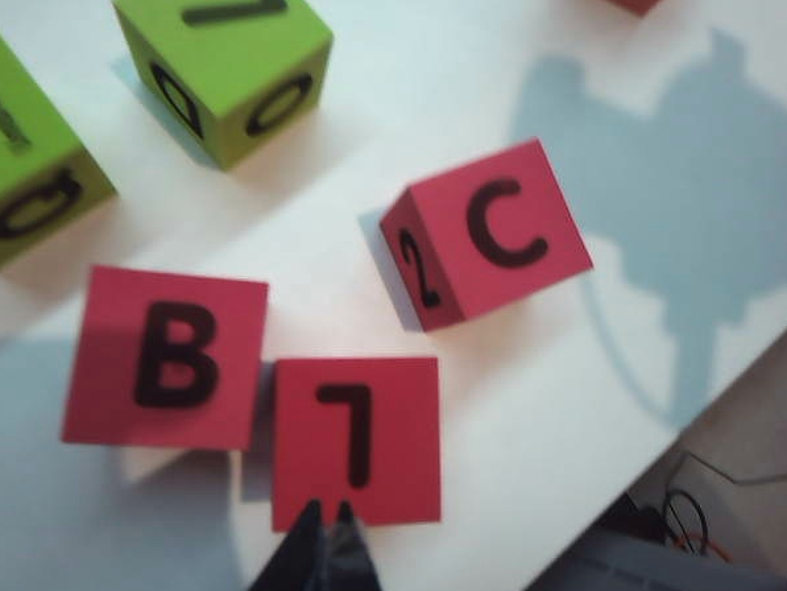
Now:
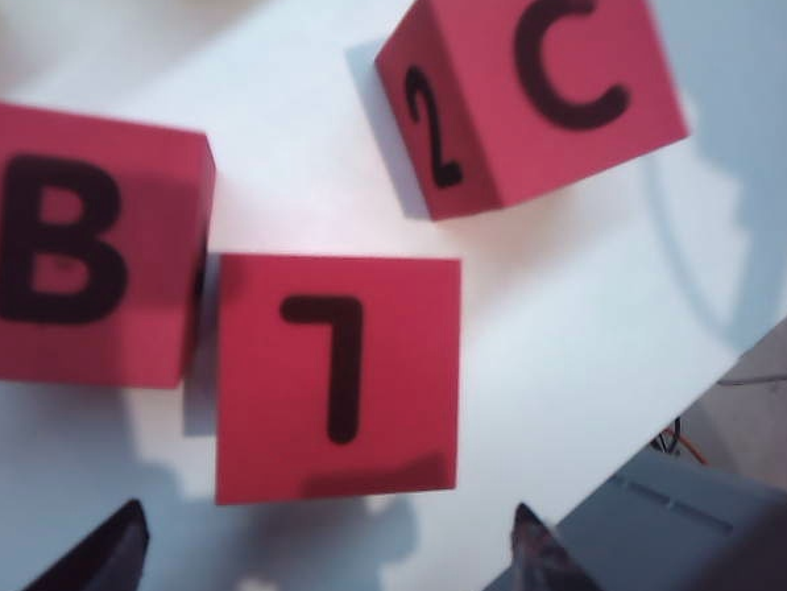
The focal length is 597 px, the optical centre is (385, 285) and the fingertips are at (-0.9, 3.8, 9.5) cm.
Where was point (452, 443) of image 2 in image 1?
[437, 486]
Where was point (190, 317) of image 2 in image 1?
[254, 404]
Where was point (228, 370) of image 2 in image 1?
[282, 435]
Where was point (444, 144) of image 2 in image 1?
[427, 279]
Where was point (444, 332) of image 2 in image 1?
[428, 408]
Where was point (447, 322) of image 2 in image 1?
[429, 399]
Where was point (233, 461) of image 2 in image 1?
[284, 500]
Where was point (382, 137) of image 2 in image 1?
[387, 275]
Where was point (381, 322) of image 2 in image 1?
[384, 401]
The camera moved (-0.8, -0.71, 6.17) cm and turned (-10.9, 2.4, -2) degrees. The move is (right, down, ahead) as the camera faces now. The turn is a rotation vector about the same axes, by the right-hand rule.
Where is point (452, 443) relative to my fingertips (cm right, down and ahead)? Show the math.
In image 1: (437, 486)
Lens distortion: small
With the camera's turn undone = (437, 486) rotated by (10.9, -2.4, 2) degrees = (405, 367)
Shift in y = 367 - 443 = -76 px
Pixels from centre = 367 - 285 = 82 px
Depth = (focal length * move down - pixels from centre * move ahead) / shift = (597 * (-0.71) - 82 * 6.17) / (-76) = (-423.87 - 505.94) / (-76) = -929.81 / (-76) = 12.2 cm
Right of the camera = (x - centre x) * depth / focal length = (452 - 385) * 12.2 / 597 = 1.4 cm
Down from the camera = (y - centre y) * depth / focal length = (443 - 285) * 12.2 / 597 = 3.2 cm
From the fingertips = (right, down, depth) - fingertips = (1.4, 3.2, 12.2) - (-0.9, 3.8, 9.5) = (2.3, -0.6, 2.7) cm
Between the fingers? no
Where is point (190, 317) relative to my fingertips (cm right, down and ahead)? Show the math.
In image 1: (254, 404)
Lens distortion: small
With the camera's turn undone = (254, 404) rotated by (10.9, -2.4, 2) degrees = (228, 284)
Shift in x = 228 - 190 = 38 px
Pixels from centre = 228 - 385 = -157 px
Depth = (focal length * move right - pixels from centre * move ahead) / shift = (597 * (-0.8) - (-157) * 6.17) / 38 = (-477.6 - (-968.69)) / 38 = 491.09 / 38 = 12.9 cm
Right of the camera = (x - centre x) * depth / focal length = (190 - 385) * 12.9 / 597 = -4.2 cm
Down from the camera = (y - centre y) * depth / focal length = (317 - 285) * 12.9 / 597 = 0.7 cm
From the fingertips = (right, down, depth) - fingertips = (-4.2, 0.7, 12.9) - (-0.9, 3.8, 9.5) = (-3.3, -3.1, 3.4) cm
Between the fingers? no
